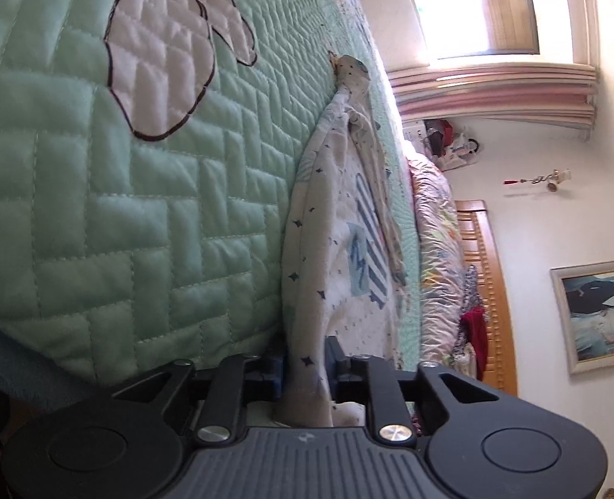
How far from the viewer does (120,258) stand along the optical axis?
0.073m

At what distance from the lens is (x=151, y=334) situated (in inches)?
3.28

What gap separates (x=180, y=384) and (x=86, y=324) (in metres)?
0.031

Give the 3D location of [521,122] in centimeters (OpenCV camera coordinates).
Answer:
(198.8, -121.9, 220.2)

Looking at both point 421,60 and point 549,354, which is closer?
point 549,354

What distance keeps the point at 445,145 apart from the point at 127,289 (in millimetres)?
2799

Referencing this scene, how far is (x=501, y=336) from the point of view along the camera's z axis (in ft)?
4.795

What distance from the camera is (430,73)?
2096 millimetres

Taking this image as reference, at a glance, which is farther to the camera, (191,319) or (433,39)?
(433,39)

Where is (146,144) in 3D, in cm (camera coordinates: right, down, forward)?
(-4.8, -3.2, 8.0)

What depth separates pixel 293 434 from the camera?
59 mm

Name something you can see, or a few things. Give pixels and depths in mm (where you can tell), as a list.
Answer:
- white printed garment (335, 241)
- green quilted bedspread (95, 212): 65 mm

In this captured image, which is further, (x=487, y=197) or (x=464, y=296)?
(x=487, y=197)

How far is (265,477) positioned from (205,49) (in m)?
0.145

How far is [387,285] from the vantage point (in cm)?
41.7

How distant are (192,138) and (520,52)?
3.719 meters

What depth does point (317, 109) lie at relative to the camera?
0.240 m

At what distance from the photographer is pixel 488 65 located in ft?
6.205
